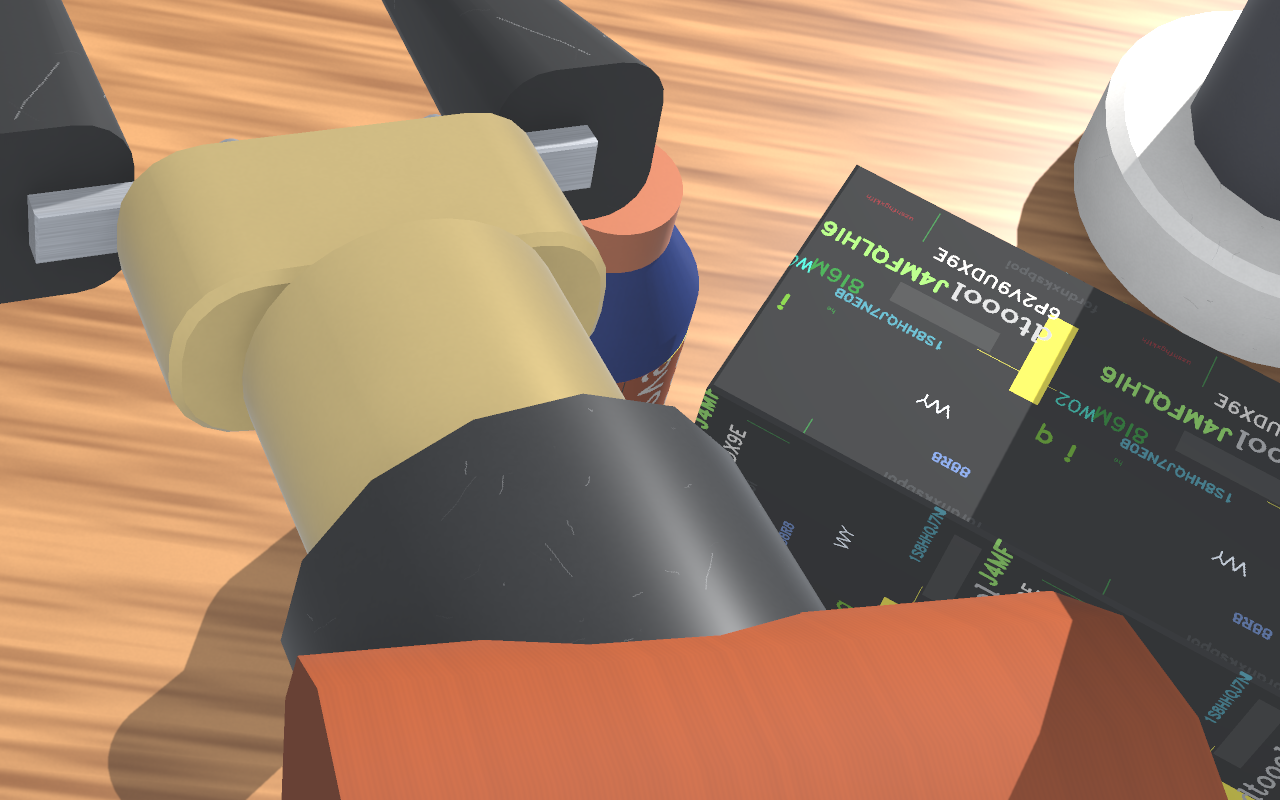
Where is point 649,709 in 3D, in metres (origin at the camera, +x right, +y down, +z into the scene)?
(0.001, 0.034, 0.245)

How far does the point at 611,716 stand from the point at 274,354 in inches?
4.08

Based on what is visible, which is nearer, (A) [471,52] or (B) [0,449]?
(A) [471,52]

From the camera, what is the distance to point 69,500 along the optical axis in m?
0.530

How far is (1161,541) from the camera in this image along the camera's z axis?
1.296 ft

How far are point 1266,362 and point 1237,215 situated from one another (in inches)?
1.67

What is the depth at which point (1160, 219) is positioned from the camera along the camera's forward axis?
0.602m

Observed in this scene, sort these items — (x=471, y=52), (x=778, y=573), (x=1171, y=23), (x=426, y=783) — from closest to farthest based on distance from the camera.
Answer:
(x=426, y=783) → (x=778, y=573) → (x=471, y=52) → (x=1171, y=23)

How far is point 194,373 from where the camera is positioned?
33.5 centimetres

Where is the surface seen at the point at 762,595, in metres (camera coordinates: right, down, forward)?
(0.015, 0.024, 0.276)

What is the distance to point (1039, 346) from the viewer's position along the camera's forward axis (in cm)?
41.6

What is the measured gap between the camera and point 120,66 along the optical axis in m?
0.611

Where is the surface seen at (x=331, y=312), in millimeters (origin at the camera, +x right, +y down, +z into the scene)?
(-44, -12, 319)

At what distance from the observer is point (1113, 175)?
2.020 feet

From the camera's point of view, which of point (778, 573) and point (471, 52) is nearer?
point (778, 573)

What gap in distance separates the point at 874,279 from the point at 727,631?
16.4cm

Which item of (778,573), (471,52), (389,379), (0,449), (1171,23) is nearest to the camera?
(778,573)

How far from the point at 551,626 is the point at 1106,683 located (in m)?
0.065

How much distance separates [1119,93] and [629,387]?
0.198m

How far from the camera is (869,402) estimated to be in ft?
1.317

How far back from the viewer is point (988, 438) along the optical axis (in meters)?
0.402

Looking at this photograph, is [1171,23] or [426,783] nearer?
[426,783]

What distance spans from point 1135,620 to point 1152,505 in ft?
0.080
